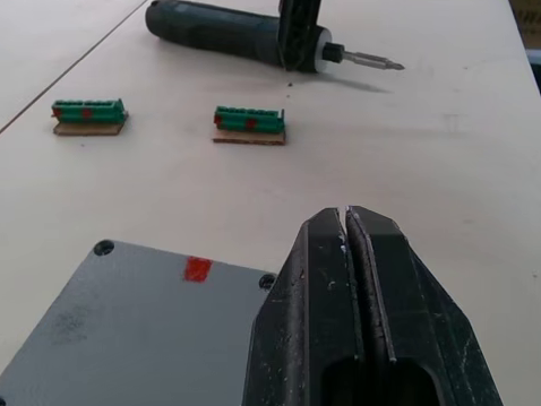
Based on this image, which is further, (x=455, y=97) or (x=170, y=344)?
(x=455, y=97)

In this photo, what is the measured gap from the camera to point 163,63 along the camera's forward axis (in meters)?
0.385

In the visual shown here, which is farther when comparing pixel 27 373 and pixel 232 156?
pixel 232 156

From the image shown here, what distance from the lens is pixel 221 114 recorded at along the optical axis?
0.999 ft

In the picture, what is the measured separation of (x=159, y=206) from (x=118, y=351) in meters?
0.130

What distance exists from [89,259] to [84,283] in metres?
0.011

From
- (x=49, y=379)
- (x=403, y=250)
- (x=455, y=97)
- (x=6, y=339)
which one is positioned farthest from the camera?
(x=455, y=97)

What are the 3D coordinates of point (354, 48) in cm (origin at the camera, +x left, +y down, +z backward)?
(-7.8, -14.3, -40.2)

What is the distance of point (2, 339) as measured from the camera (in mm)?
212

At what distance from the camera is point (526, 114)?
0.331 metres

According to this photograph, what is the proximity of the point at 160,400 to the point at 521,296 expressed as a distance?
18.1 centimetres

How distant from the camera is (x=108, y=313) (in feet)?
0.517

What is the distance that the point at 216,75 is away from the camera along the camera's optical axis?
0.370 metres

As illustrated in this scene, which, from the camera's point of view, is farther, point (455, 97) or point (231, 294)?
point (455, 97)

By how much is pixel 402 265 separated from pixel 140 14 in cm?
46.3

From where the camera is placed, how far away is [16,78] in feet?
1.210

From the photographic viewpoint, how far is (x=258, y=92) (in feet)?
1.152

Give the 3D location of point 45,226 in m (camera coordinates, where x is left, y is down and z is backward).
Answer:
(0.126, 0.013, -0.259)

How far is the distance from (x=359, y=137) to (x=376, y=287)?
25.6 cm

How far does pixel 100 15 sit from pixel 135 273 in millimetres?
380

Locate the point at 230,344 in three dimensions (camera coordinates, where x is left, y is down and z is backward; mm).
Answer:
(13, 45, -147)

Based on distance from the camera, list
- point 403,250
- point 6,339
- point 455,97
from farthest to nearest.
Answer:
1. point 455,97
2. point 6,339
3. point 403,250

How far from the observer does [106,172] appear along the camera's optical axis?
290 mm
